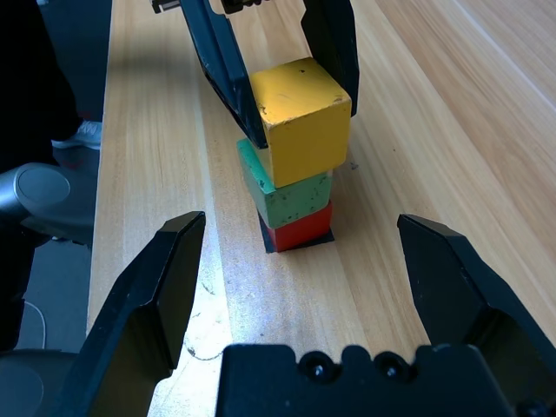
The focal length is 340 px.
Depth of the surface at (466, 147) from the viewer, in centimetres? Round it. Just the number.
28
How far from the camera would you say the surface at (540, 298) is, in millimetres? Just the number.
205
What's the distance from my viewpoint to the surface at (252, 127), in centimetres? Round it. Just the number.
15
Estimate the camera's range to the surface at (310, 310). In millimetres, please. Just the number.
218
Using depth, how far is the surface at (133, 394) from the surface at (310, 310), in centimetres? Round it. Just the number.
15
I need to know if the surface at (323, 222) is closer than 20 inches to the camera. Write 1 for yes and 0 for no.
1
